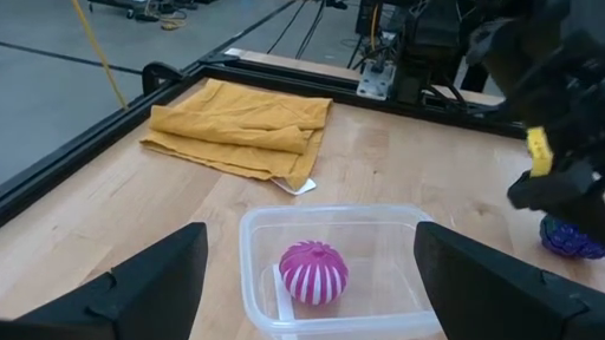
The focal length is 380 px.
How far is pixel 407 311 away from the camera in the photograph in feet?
1.089

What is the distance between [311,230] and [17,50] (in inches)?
143.93

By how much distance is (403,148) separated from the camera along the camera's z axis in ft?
1.864

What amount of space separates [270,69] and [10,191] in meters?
0.485

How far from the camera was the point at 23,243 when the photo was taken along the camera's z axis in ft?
1.101

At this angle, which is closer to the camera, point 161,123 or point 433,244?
point 433,244

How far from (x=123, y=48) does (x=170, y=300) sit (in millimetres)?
3684

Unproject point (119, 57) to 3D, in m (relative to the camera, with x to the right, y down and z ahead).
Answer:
(-1.514, -0.936, 3.087)

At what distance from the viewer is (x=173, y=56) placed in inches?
126.50

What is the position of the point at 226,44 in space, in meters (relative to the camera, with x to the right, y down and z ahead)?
(-0.728, -1.198, 3.620)

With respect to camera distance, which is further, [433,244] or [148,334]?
[433,244]

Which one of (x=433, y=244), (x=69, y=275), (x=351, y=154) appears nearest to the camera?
(x=433, y=244)

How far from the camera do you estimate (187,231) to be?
96 millimetres

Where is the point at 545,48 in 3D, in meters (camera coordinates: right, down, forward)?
(0.179, -0.090, 0.294)

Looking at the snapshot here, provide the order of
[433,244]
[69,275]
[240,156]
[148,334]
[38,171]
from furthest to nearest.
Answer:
[240,156] > [38,171] > [69,275] > [433,244] > [148,334]

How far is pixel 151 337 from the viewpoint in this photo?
0.227 feet

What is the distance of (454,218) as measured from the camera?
17.49 inches

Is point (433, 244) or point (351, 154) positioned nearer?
point (433, 244)

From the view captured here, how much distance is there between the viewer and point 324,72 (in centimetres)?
76.1

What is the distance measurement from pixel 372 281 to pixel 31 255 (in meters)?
0.310

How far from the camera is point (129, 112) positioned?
0.531m

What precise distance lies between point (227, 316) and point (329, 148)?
0.299m

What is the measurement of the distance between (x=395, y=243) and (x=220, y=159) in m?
0.235
